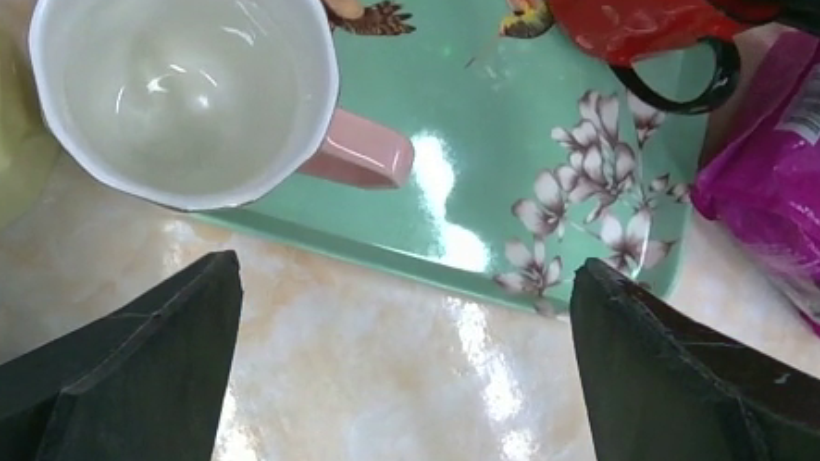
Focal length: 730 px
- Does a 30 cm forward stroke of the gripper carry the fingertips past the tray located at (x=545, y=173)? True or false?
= true
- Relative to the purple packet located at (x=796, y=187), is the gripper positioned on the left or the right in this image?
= left
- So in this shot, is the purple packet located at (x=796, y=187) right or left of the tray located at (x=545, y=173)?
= right
